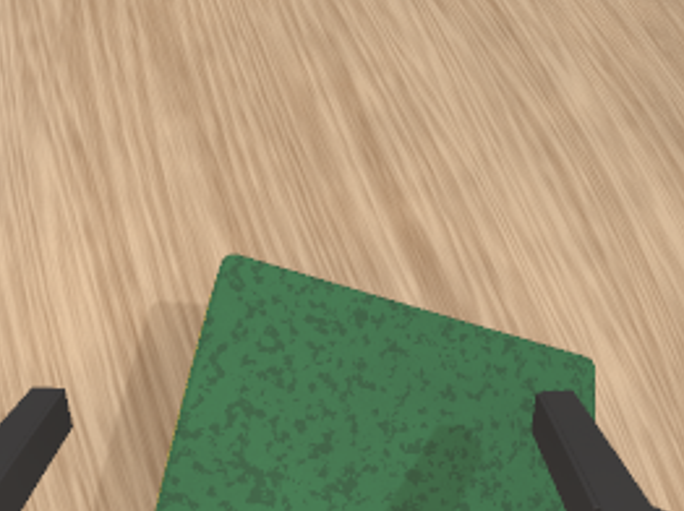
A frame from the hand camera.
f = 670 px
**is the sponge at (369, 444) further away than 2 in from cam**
Yes

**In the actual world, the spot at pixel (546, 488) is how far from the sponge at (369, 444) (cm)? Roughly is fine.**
5 cm or so.

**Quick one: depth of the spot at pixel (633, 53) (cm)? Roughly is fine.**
It's 30 cm away.

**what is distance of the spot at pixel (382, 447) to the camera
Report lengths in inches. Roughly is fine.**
The spot at pixel (382, 447) sits about 6 in away.

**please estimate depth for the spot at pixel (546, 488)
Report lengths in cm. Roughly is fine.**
I'd say 15 cm.

